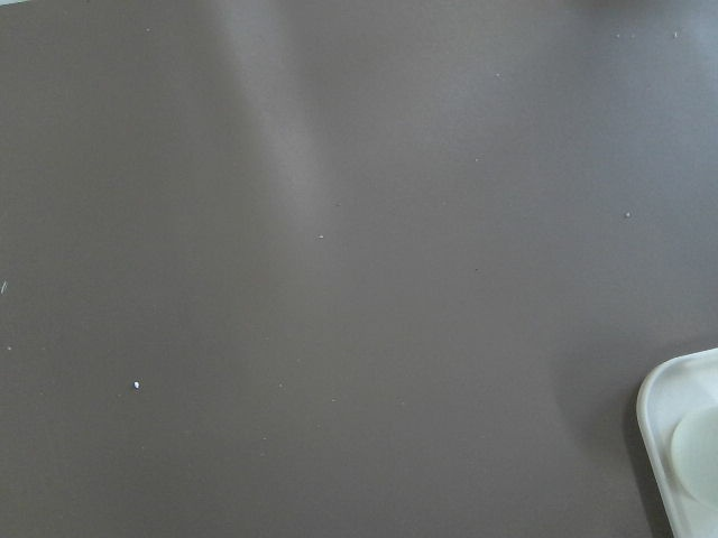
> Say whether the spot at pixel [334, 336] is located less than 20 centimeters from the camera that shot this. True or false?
False
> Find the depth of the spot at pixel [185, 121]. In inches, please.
14 inches
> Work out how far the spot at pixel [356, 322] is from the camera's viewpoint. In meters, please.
0.32 meters
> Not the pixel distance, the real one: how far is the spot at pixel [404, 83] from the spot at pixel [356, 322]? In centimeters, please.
17 centimeters
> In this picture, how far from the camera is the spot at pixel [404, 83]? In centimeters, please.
36 centimeters
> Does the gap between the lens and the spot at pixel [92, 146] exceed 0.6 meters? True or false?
False
